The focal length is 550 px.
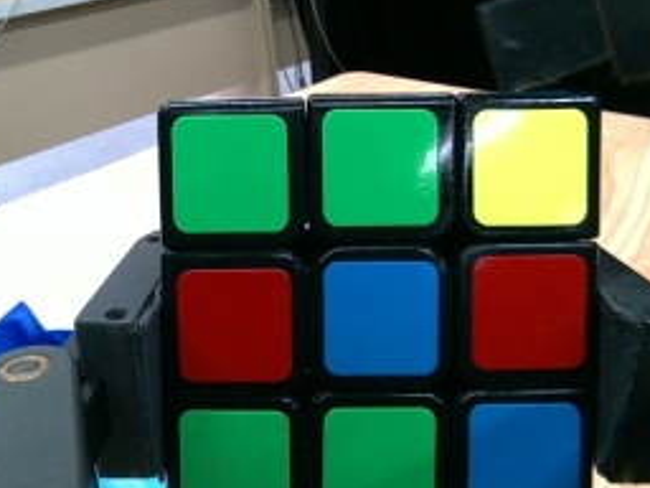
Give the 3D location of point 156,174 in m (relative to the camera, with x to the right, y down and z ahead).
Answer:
(-0.146, -0.060, 0.470)

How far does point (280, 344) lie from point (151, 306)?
1.9 cm

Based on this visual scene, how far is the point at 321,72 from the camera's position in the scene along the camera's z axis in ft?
5.037

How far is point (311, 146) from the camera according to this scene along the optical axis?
7.5 cm

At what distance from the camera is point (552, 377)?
2.99 inches

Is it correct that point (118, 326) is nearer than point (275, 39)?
Yes

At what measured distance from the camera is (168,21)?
1.634 meters

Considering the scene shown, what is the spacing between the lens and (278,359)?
0.254ft

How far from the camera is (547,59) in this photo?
14.2 centimetres

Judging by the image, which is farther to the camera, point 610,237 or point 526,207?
point 610,237

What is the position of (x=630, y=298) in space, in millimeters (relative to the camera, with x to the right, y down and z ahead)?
(40, 7, 74)

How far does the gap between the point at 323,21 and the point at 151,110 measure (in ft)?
1.987

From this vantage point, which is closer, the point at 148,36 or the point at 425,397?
the point at 425,397

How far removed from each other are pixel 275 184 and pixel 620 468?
0.193 ft

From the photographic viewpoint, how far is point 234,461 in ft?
0.258

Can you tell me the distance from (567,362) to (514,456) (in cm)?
1.5

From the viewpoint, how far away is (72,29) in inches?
56.93

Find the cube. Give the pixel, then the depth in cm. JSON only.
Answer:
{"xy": [379, 313], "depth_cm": 7.6}
